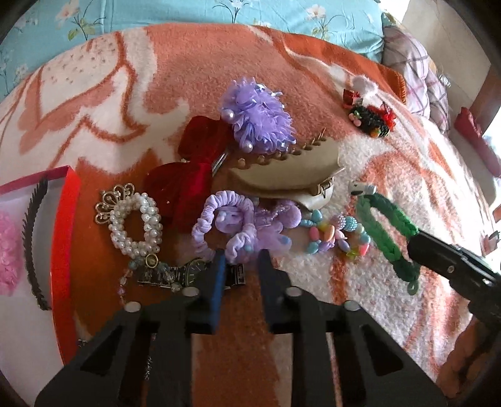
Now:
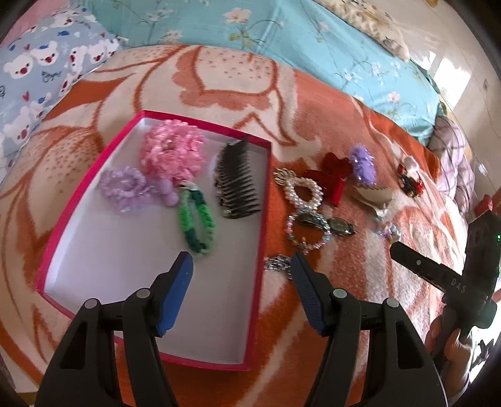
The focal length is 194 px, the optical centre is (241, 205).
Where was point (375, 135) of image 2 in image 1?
[296, 61]
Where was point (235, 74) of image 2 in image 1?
[77, 74]
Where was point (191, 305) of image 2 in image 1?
out of view
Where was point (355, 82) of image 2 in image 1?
[250, 6]
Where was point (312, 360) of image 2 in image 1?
out of view
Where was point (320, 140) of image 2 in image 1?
[188, 101]
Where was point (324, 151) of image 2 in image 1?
[193, 116]
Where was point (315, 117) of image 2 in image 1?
[183, 71]
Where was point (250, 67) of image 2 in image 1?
[92, 55]
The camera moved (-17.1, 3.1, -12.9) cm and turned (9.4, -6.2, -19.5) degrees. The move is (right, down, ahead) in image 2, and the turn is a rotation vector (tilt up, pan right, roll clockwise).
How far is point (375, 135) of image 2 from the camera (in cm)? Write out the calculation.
In image 1: (296, 61)
Lens distortion: too large to triangulate
Estimated depth ≈ 42.9 cm
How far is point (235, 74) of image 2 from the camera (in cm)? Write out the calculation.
In image 1: (77, 74)
Lens distortion: too large to triangulate
Estimated depth ≈ 38.9 cm
